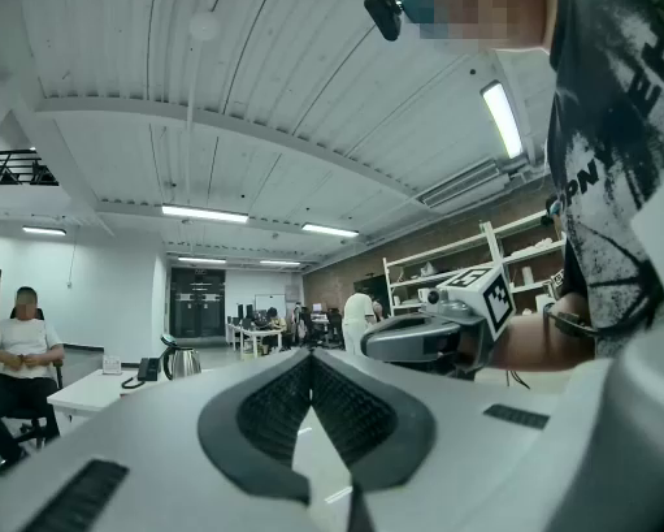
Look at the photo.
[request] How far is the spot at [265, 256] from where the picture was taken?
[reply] ~517 cm
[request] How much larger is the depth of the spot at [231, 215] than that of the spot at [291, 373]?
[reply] ~234 cm
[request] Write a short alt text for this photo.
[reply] Wide-angle gripper view of an open workspace
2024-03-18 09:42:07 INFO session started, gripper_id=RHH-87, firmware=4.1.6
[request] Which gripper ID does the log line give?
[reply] RHH-87
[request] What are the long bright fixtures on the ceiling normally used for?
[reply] Lighting the room
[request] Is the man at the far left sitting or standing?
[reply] Sitting
